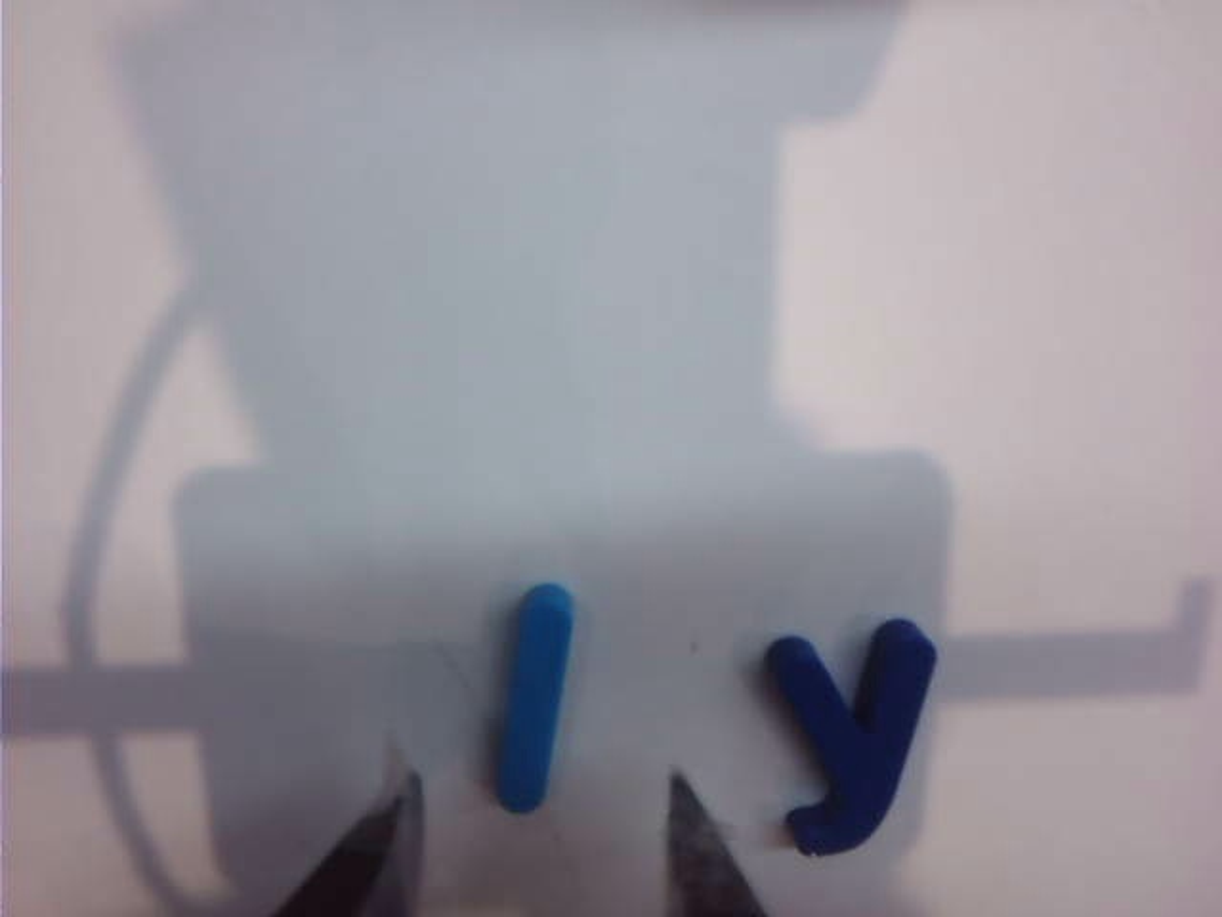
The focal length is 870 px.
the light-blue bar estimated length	3.4 centimeters.
